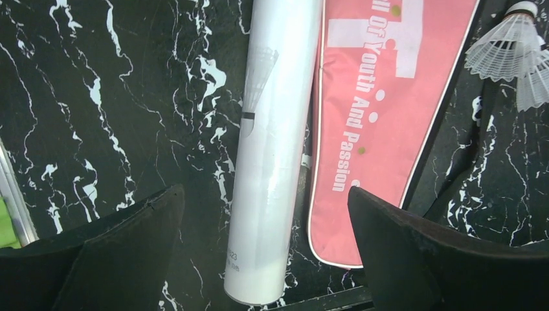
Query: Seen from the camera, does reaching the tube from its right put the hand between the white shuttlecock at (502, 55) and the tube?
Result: Yes.
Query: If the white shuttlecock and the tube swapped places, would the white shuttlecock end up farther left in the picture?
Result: Yes.
